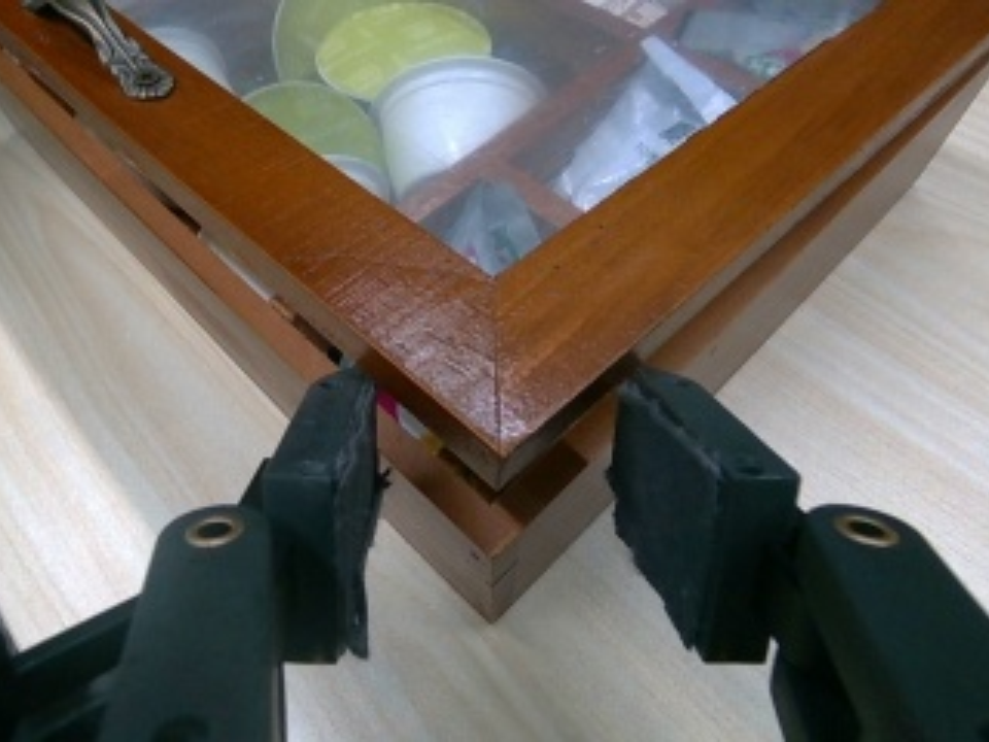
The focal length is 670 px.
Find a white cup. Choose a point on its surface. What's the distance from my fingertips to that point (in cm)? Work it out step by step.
Where the fingertips would meet: pixel (490, 409), depth ≈ 11.2 cm
White cup: pixel (446, 106), depth ≈ 17.2 cm
Forward = object depth - fingertip depth = 17.2 - 11.2 = 6.0 cm
Right of the fingertips ≈ -0.7 cm
Down from the fingertips ≈ -7.4 cm
Straight-line distance = sqrt(forward^2 + right^2 + down^2) = sqrt(6.0^2 + (-0.7)^2 + (-7.4)^2) = 9.6 cm
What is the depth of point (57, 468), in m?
0.18
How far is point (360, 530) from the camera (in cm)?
8.1
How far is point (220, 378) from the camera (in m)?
0.19
